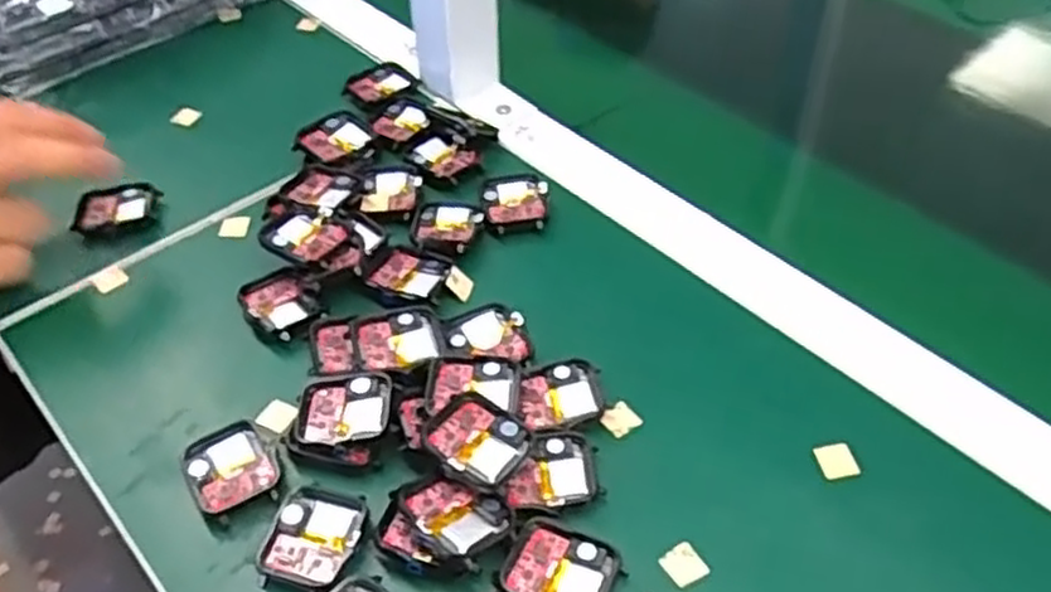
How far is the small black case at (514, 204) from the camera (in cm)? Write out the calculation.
Endpoints: (480, 204), (548, 204)
Physical size ≈ 4.0 cm
Size in the image = 548 − 480 = 68 px
Focal length ≈ 900 px
Distance = focal length × physical size / size in the image = 900 × 4.0 / 68 = 52.9 cm
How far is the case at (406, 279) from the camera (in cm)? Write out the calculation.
Endpoints: (360, 276), (447, 276)
Physical size ≈ 4.7 cm
Size in the image = 447 − 360 = 87 px
Distance = focal length × physical size / size in the image = 900 × 4.7 / 87 = 48.6 cm
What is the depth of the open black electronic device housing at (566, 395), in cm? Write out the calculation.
Endpoints: (517, 402), (604, 402)
Physical size ≈ 4.1 cm
Size in the image = 604 − 517 = 87 px
Distance = focal length × physical size / size in the image = 900 × 4.1 / 87 = 42.4 cm
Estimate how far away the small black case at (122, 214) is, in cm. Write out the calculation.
Endpoints: (72, 221), (160, 203)
Physical size ≈ 5.3 cm
Size in the image = √((160 − 72)² + (221 − 203)²) = 90 px
Distance = focal length × physical size / size in the image = 900 × 5.3 / 90 = 53.0 cm
